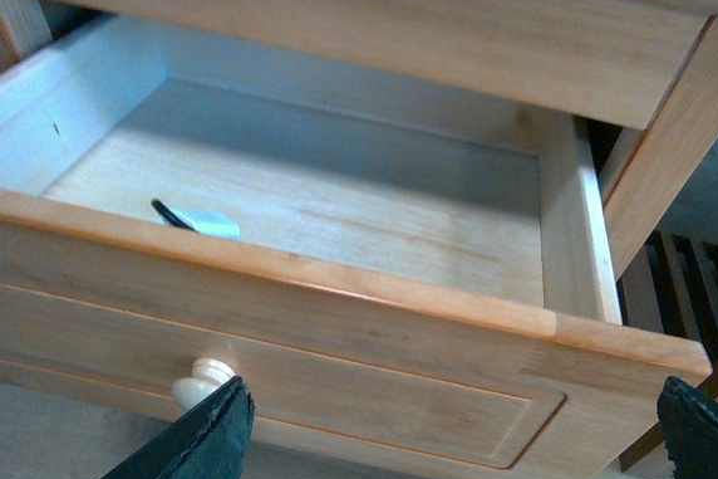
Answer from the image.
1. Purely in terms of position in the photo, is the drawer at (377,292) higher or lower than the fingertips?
higher
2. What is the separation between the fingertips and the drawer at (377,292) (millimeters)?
around 86 mm
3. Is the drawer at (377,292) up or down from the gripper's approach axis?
down
